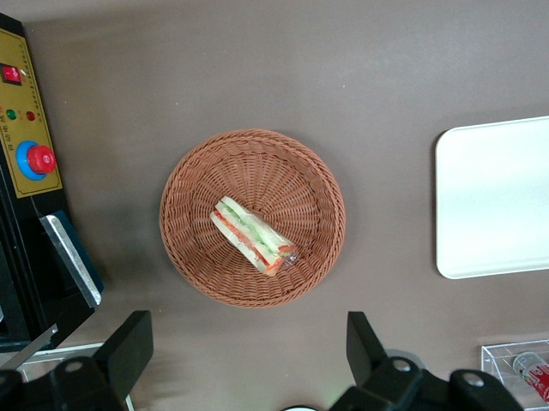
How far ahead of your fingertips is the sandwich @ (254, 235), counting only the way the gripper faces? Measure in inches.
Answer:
12.8
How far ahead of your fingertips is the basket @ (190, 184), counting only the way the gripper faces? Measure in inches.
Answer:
15.3
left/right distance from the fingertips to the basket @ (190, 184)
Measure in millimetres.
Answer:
126 left
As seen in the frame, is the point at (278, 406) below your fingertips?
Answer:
yes
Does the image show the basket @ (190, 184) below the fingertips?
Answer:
no
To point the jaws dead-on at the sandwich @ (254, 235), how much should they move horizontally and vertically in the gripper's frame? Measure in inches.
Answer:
0.7 left / 1.6 down
